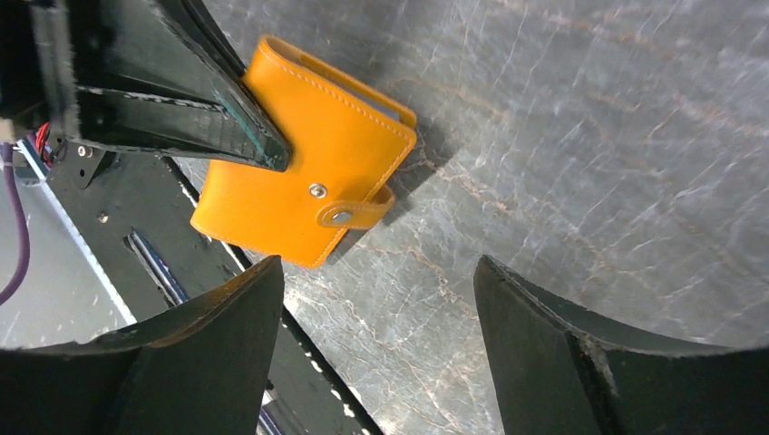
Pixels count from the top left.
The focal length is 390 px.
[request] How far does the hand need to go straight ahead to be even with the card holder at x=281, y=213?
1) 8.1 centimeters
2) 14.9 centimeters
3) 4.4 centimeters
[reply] 3
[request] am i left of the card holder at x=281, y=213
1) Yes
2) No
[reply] 2
